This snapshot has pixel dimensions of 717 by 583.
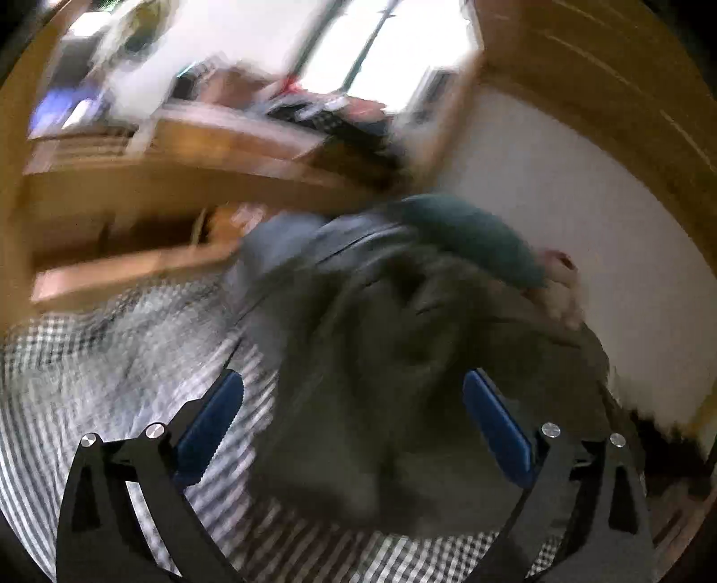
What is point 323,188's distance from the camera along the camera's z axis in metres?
0.515

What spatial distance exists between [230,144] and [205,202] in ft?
2.053

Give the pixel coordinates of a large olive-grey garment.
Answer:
(395, 358)

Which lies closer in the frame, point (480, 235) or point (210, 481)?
point (210, 481)

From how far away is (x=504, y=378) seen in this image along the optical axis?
0.303 meters

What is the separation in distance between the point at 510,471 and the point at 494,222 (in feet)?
2.406

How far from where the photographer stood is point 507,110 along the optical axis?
78.9cm

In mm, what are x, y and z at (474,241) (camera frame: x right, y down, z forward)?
(310, -139, 648)

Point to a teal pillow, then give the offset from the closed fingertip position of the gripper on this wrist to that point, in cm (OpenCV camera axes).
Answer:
(474, 238), offset (31.1, -18.0, 51.7)

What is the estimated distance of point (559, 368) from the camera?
0.320 metres

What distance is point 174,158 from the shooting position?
0.247 meters

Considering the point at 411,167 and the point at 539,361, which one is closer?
the point at 539,361

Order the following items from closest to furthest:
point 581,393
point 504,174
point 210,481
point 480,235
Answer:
point 210,481
point 581,393
point 480,235
point 504,174

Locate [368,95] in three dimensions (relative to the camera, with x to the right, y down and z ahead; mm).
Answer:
(87, -1058, 1190)

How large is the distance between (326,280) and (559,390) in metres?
0.364

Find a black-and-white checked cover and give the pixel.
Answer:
[112, 350]

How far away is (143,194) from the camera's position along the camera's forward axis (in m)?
0.234

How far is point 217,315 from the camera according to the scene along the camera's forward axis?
37.0cm

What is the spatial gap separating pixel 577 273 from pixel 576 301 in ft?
0.378

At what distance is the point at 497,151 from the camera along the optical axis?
0.876 m
